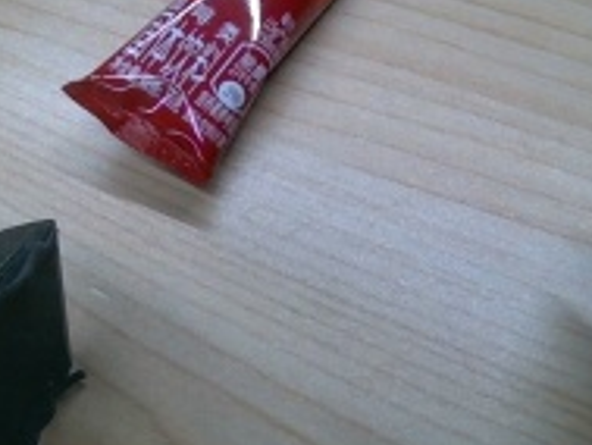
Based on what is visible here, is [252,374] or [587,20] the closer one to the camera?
[252,374]

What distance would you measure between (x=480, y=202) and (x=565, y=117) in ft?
0.081

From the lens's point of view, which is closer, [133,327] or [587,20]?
[133,327]

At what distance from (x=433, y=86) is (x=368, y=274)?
4.0 centimetres

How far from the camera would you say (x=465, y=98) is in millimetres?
124

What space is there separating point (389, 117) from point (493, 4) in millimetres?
36

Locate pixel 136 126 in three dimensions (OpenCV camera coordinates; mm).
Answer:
(-25, -15, 106)

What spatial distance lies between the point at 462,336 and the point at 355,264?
1.9 centimetres

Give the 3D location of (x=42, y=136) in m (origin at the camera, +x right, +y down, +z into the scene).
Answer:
(-0.045, -0.015, 0.119)

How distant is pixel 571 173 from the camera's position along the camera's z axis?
0.383 ft

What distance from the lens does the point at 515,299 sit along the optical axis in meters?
0.106

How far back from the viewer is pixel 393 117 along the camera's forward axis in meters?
0.121

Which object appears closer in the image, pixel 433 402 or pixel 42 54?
pixel 433 402

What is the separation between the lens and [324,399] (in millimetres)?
99

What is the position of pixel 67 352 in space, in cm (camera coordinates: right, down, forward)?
(-3.3, 1.9, 9.7)

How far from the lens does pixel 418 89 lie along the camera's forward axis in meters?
0.124

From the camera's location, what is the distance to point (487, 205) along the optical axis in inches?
4.48

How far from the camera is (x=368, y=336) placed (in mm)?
103

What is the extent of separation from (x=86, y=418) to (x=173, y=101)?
49mm

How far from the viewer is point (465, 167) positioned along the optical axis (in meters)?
0.117
